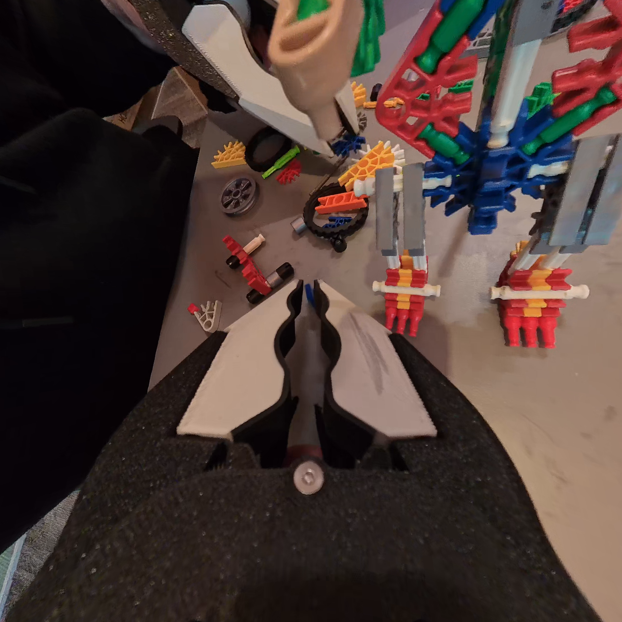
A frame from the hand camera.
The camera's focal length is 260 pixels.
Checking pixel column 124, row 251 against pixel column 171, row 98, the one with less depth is pixel column 124, row 251.
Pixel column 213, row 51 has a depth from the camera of 143 mm.
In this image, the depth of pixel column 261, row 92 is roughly 151 mm.
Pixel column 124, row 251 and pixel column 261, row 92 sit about 143 mm from each other.
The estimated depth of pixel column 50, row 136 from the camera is 173 mm.
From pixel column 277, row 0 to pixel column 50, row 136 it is 166 mm.
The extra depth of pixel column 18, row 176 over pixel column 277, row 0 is 21 mm.
